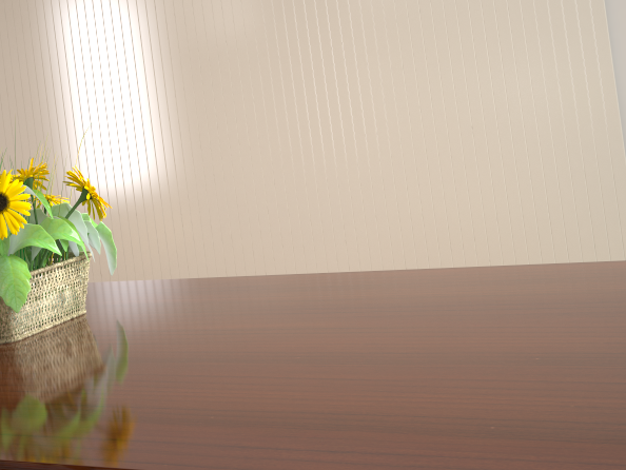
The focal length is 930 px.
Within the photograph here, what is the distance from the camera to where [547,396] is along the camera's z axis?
0.77 meters

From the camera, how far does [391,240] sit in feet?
13.1

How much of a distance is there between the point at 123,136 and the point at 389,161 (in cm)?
135

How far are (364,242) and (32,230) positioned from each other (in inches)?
114

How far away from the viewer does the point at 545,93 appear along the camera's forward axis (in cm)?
363

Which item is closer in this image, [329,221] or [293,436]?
[293,436]

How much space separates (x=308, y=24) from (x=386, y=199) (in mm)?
825

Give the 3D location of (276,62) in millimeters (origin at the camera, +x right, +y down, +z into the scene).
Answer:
(-159, -758, 4064)

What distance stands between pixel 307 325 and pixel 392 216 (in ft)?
9.48

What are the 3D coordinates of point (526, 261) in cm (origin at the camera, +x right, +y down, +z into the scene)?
(84, 10, 378)

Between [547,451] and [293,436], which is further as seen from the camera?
[293,436]

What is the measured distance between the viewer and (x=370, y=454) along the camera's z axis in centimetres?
69

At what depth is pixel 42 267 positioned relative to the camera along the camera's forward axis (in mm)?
1320

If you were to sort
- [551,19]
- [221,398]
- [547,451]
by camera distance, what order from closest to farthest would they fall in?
1. [547,451]
2. [221,398]
3. [551,19]

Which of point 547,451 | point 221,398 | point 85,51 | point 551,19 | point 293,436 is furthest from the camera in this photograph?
point 85,51

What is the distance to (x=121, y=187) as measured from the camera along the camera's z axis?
177 inches

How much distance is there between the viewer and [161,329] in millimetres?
1180

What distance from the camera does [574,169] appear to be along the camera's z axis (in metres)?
3.64

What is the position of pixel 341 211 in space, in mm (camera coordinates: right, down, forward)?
(124, -104, 4063)

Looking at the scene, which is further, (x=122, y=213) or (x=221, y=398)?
(x=122, y=213)

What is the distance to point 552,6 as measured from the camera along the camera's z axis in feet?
11.7

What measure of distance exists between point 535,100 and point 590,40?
31 cm

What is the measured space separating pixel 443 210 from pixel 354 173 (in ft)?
1.34
